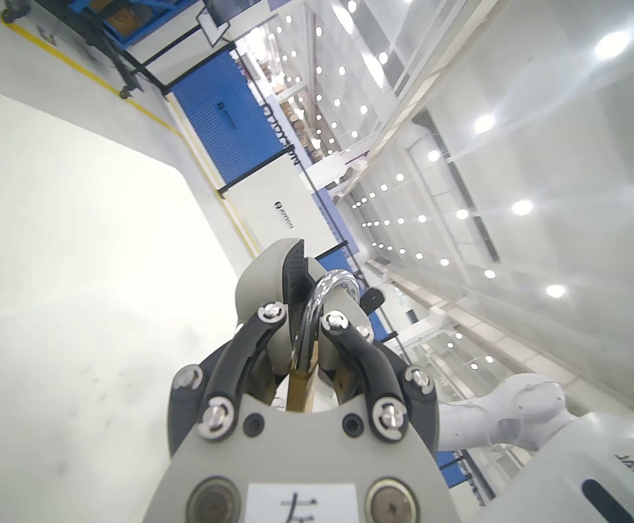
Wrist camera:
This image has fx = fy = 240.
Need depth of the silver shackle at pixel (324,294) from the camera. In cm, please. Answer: About 11.3 cm
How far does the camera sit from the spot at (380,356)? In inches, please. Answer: About 3.1 in
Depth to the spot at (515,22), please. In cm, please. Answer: About 255.3 cm
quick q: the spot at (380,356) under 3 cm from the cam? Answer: No
